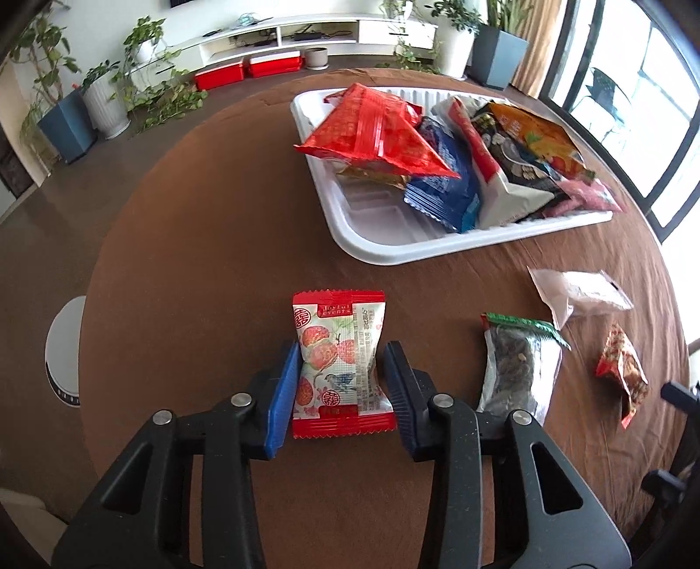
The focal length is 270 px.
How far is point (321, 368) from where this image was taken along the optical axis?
0.352 feet

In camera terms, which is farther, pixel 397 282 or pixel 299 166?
pixel 299 166

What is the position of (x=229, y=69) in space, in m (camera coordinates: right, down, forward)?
(-0.755, -1.451, 1.304)

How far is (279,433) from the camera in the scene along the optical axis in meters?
0.070

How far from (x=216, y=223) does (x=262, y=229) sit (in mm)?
38

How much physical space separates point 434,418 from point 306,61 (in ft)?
7.025

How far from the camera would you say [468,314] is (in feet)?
0.492

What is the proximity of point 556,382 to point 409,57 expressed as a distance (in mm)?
2105

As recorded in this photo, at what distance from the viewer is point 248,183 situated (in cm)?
20.2

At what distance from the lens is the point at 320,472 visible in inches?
4.31

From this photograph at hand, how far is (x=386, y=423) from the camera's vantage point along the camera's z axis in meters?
0.104

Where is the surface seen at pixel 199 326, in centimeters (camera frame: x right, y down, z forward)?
(-8.4, 2.7, 14.4)

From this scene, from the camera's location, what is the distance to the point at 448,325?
5.79 inches

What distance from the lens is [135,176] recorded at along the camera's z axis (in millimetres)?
990

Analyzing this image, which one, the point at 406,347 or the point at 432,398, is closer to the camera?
the point at 432,398

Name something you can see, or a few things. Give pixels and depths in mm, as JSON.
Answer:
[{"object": "red-and-white snack packet", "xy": [339, 363], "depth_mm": 108}, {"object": "white tray", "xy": [381, 254], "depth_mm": 128}]

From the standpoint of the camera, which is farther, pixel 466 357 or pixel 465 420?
pixel 466 357

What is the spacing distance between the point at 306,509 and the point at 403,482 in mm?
51
